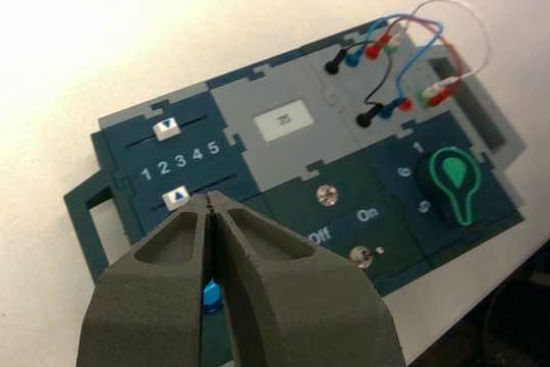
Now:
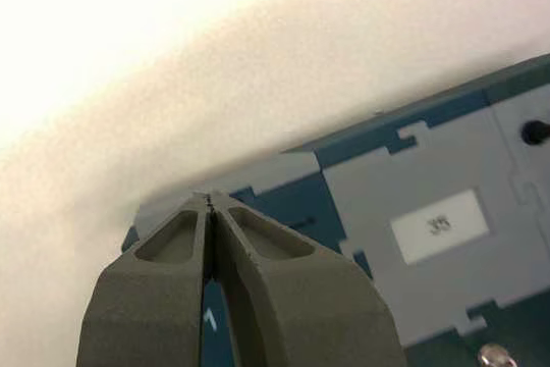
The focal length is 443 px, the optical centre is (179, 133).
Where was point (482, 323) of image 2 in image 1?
[316, 173]
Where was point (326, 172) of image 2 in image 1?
[212, 91]
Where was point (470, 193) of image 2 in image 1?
[300, 101]
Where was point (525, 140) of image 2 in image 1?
[327, 72]
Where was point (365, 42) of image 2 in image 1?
[247, 50]
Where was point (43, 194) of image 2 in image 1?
[38, 147]
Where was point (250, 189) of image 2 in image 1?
[167, 100]
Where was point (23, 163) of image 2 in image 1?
[25, 128]
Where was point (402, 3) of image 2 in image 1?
[269, 27]
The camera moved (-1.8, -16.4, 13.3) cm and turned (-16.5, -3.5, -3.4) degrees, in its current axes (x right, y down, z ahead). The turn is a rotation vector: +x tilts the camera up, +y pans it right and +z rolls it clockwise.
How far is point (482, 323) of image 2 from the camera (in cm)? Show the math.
In image 1: (316, 173)
Lens distortion: small
Corrected for the turn = (316, 173) rotated by (16.5, 3.5, 3.4) degrees = (350, 53)
Shift in y = 53 - 323 = -270 px
Pixels from centre = 53 - 133 = -80 px
Depth = (focal length * move down - pixels from centre * move ahead) / shift = (443 * (-16.4) - (-80) * 13.3) / (-270) = (-7265.2 - (-1064)) / (-270) = -6201.2 / (-270) = 23.0 cm
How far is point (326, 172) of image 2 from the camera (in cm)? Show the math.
In image 1: (212, 91)
Lens distortion: small
Corrected for the turn = (212, 91) rotated by (16.5, 3.5, 3.4) degrees = (250, -43)
Shift in y = -43 - 172 = -215 px
Pixels from centre = -43 - 133 = -176 px
Depth = (focal length * move down - pixels from centre * move ahead) / shift = (443 * (-16.4) - (-176) * 13.3) / (-215) = (-7265.2 - (-2340.8)) / (-215) = -4924.4 / (-215) = 22.9 cm
